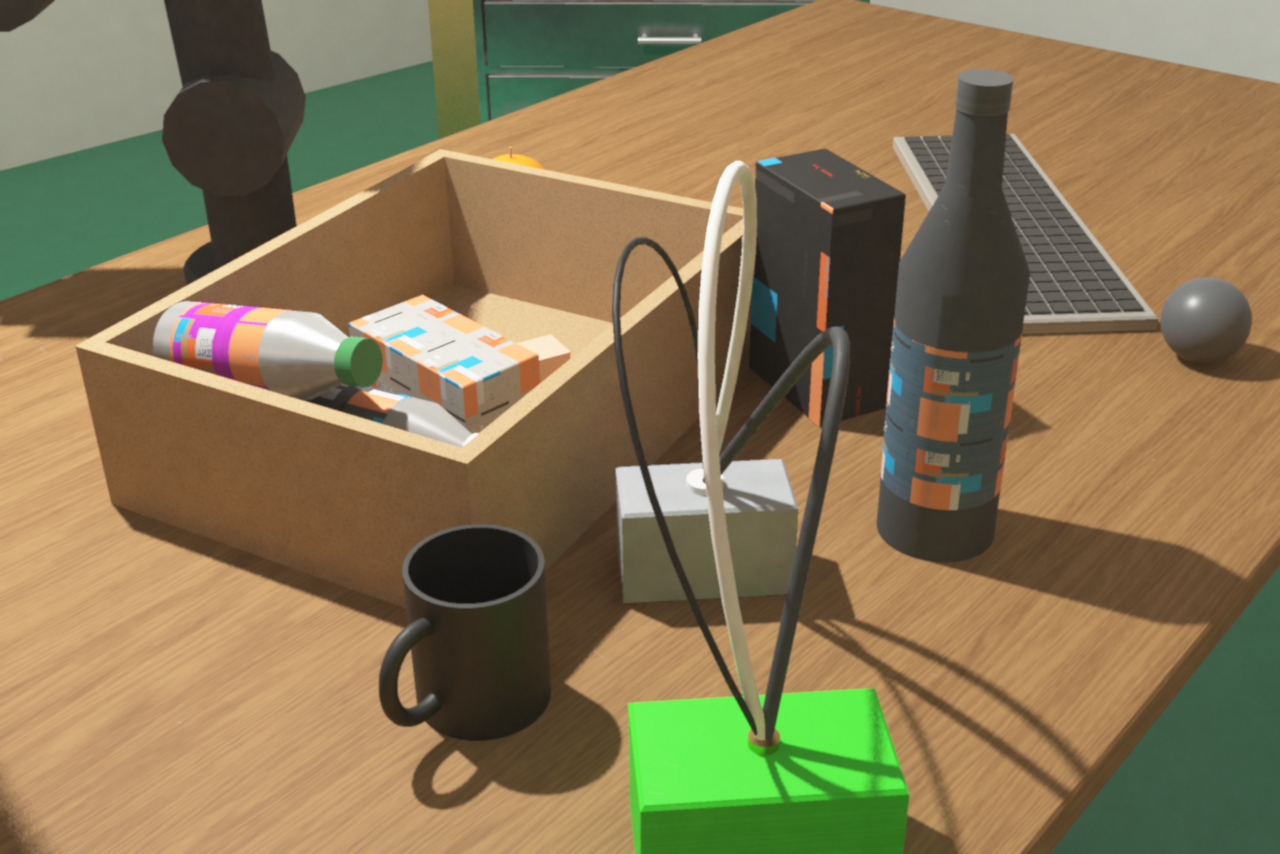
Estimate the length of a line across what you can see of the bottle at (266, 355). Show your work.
Real span ~ 4.9 cm
Edge pixels: (258, 386), (279, 310)
Span in pixels = sqrt((279 - 258)**2 + (386 - 310)**2) = 79 px
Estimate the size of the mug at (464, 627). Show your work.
Real span ~ 11.6 cm
Edge pixels: (464, 525), (464, 739)
Span in pixels = 739 - 525 = 214 px
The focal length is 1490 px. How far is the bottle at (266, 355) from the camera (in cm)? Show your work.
Distance = focal length * real span / span in pixels = 1490 * 4.9 / 79 = 92.4 cm
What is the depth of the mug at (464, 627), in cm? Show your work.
Distance = focal length * real span / span in pixels = 1490 * 11.6 / 214 = 80.8 cm
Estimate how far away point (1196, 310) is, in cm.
112.8
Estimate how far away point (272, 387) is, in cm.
92.7
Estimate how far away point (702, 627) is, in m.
0.662
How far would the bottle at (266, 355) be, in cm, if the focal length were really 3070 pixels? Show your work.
Distance = focal length * real span / span in pixels = 3070 * 4.9 / 79 = 190.4 cm
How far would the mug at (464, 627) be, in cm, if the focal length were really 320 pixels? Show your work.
Distance = focal length * real span / span in pixels = 320 * 11.6 / 214 = 17.3 cm
